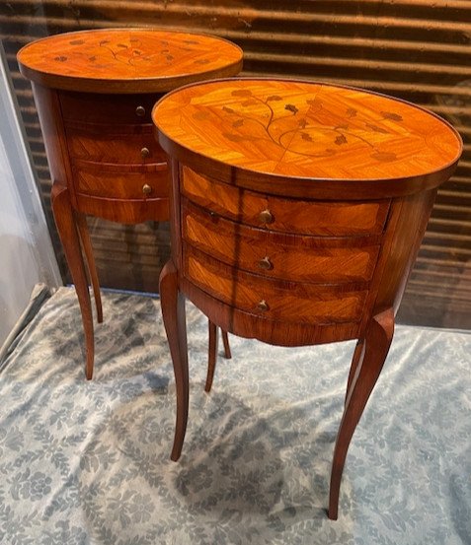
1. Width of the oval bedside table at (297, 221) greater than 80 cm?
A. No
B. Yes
A
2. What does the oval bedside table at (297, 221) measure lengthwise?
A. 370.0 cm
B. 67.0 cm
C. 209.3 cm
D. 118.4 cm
B
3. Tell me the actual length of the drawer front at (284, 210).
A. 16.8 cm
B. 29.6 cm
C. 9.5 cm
B
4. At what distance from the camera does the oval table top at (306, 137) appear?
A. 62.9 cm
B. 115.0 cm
B
